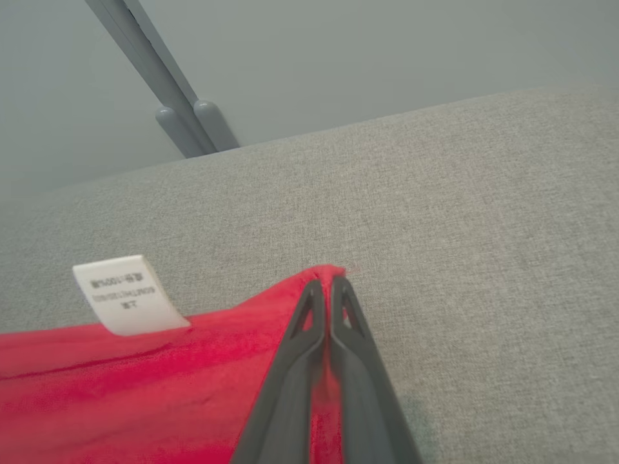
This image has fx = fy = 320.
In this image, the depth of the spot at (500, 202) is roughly 0.18 m.
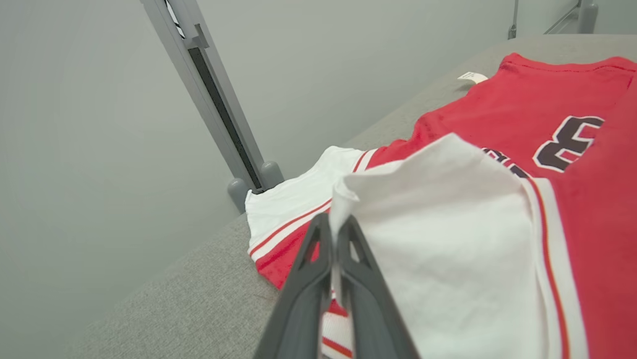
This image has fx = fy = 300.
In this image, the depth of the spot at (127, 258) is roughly 0.52 m.
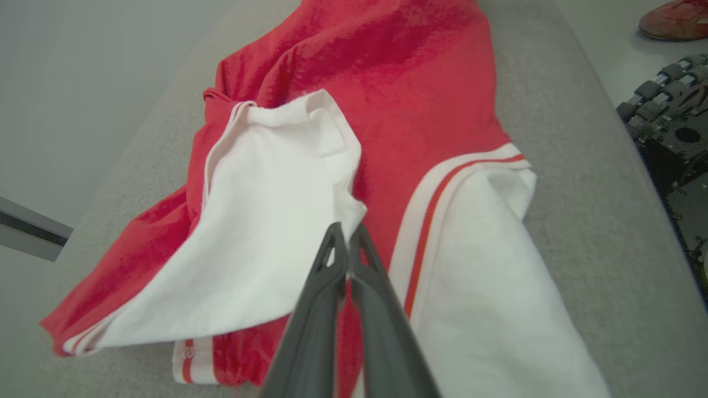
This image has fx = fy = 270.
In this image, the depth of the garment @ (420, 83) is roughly 0.17 m.
